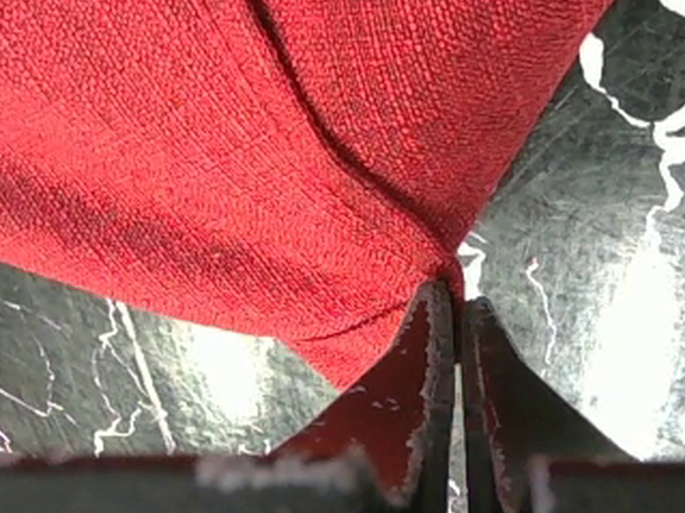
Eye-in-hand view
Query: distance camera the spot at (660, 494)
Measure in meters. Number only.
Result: 0.032
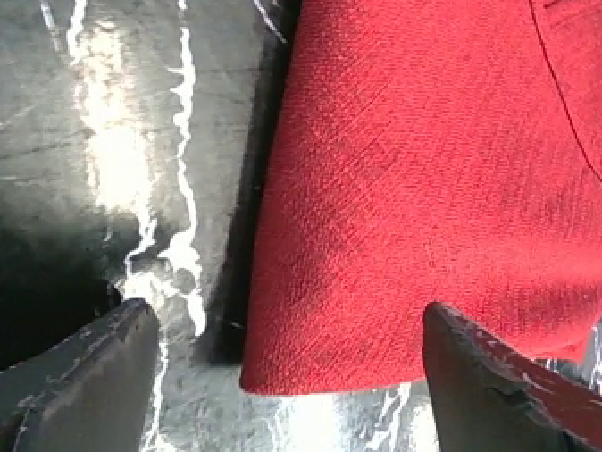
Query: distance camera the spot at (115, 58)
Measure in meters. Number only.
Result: 0.136
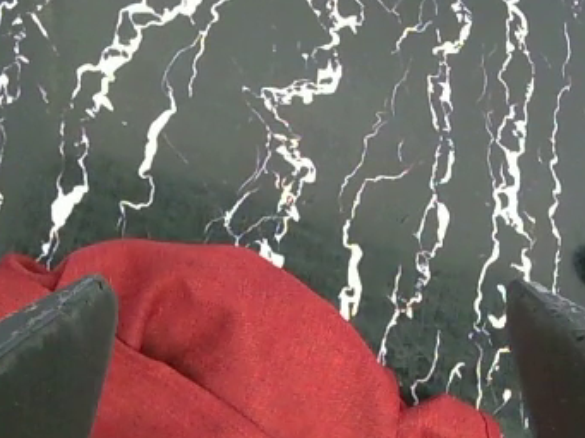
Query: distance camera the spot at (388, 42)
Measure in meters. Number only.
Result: 0.487
